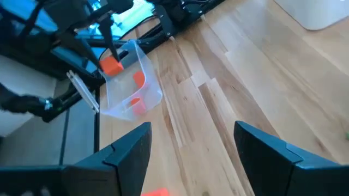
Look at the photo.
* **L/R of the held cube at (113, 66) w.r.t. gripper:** left
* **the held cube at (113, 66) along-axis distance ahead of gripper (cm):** 24.7
